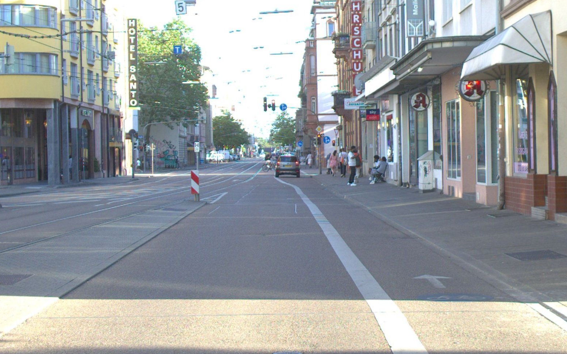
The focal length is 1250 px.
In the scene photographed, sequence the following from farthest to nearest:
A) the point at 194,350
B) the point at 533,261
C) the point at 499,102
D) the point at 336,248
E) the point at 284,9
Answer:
the point at 284,9, the point at 499,102, the point at 336,248, the point at 533,261, the point at 194,350

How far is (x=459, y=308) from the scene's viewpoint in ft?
38.4

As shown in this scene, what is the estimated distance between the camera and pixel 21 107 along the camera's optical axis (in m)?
71.7

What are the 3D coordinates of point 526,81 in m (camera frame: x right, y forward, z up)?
(5.14, 26.21, 2.00)

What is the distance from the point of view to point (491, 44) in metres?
26.7

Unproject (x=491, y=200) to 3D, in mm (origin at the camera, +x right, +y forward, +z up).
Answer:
(5019, 29979, -574)

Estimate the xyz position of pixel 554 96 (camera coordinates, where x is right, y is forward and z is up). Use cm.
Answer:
(511, 2335, 150)

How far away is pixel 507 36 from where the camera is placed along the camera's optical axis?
26626 mm

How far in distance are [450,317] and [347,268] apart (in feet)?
16.6

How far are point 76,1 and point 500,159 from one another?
52.1 meters

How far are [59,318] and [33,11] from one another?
204ft

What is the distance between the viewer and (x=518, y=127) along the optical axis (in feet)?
86.2

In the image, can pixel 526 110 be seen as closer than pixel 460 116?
Yes

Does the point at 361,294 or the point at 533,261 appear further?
the point at 533,261

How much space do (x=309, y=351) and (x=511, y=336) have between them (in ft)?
5.79

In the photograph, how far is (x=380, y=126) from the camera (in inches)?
2713

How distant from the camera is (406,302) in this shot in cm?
1213

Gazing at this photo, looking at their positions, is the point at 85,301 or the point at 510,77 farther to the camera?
the point at 510,77

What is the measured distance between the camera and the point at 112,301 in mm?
12688

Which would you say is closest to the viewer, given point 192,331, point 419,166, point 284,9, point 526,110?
point 192,331

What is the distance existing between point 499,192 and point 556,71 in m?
6.22

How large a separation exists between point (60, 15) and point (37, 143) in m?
10.1

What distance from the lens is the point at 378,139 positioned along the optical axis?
68.8 metres
